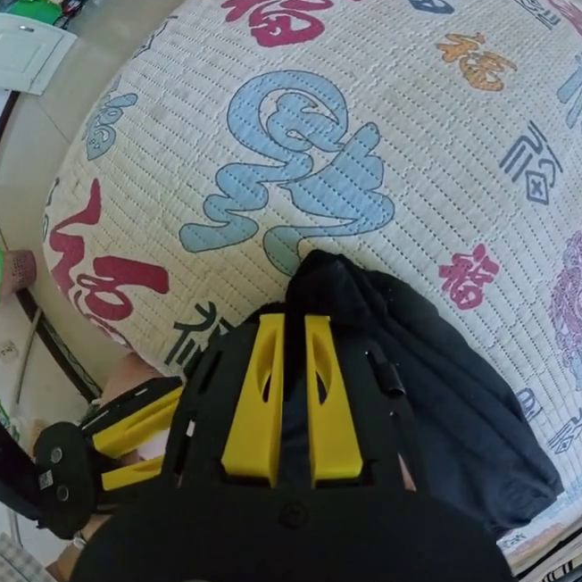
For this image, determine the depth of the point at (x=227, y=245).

about 227mm

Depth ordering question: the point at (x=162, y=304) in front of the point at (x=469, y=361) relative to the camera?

no

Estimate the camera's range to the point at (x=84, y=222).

about 233mm

